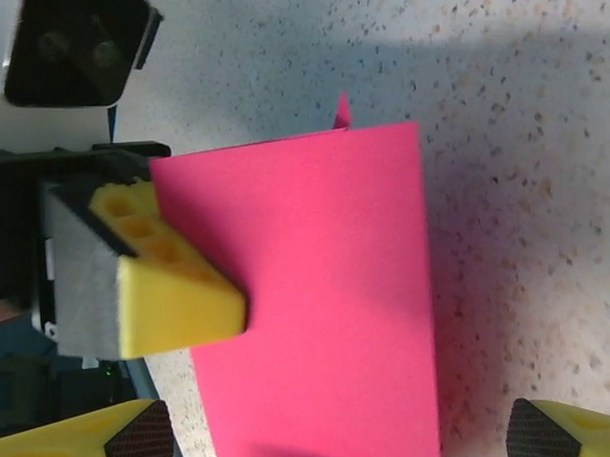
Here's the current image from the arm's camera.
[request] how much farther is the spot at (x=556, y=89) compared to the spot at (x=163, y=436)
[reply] Around 3 centimetres.
